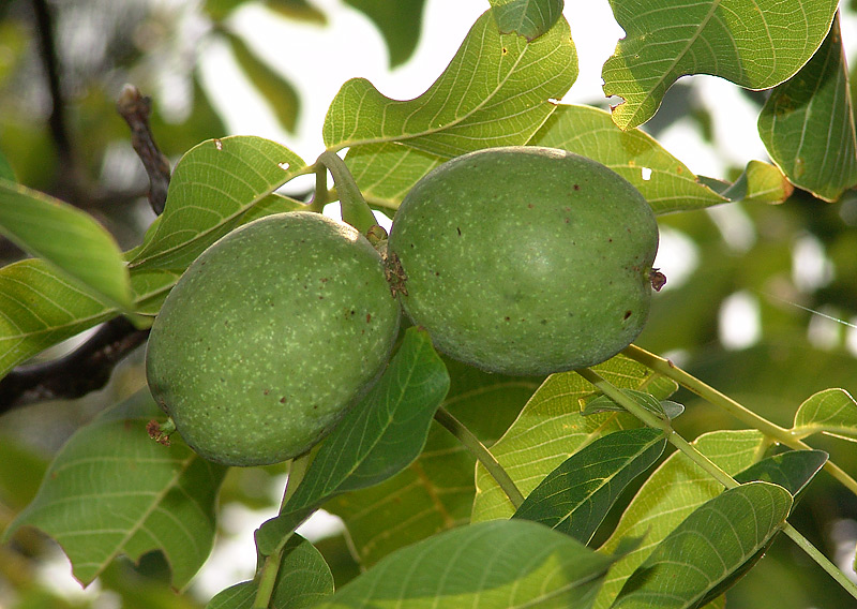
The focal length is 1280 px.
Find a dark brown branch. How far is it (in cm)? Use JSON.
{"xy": [146, 144], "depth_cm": 30.0}
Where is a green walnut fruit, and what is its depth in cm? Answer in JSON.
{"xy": [525, 260], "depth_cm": 22.1}
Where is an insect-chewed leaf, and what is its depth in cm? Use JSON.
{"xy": [372, 434], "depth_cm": 20.6}
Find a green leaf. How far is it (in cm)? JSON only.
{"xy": [463, 97], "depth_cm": 24.7}
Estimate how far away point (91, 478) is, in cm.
30.5
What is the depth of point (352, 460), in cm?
20.7
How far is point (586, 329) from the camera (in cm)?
22.5
